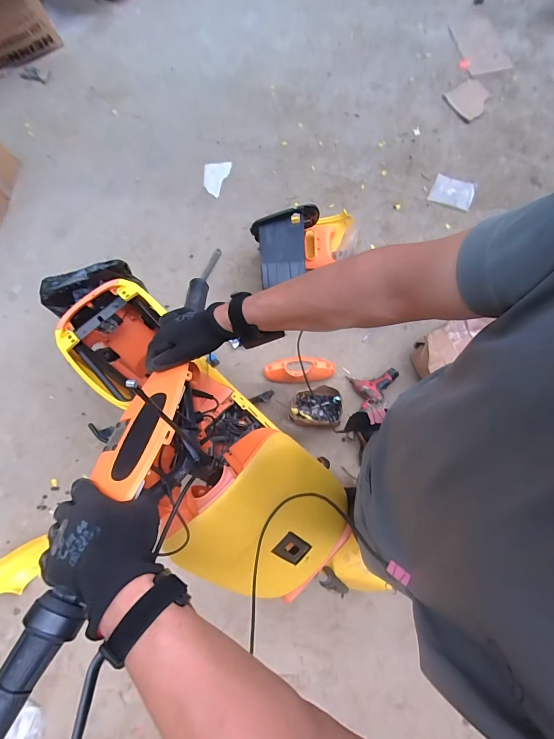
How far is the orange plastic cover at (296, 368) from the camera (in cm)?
143.3
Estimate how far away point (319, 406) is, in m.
1.359
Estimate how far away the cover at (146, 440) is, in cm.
43.1
